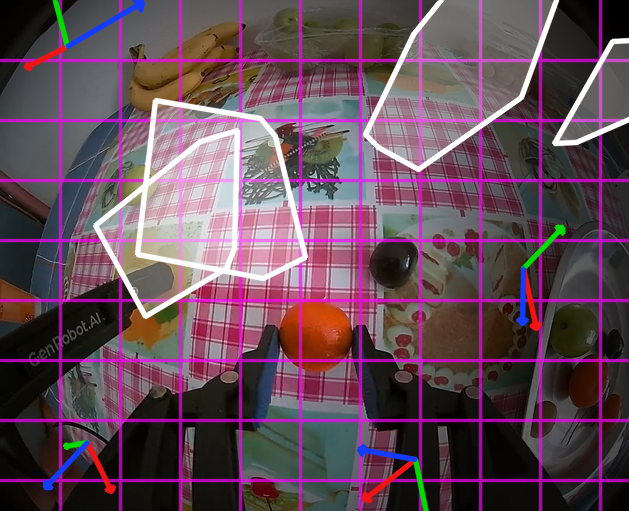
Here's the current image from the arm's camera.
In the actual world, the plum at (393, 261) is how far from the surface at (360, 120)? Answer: Approx. 13.4cm
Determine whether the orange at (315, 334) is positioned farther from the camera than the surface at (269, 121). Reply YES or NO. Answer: NO
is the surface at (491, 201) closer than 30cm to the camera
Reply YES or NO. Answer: YES
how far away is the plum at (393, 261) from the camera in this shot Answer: Approx. 11.6cm
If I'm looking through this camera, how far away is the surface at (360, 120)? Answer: Approx. 17.2cm
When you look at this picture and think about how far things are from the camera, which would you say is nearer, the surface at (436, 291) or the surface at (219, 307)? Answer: The surface at (436, 291)
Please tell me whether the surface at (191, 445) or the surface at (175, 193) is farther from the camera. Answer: The surface at (175, 193)
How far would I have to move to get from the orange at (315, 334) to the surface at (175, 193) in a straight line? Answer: Approx. 18.3cm
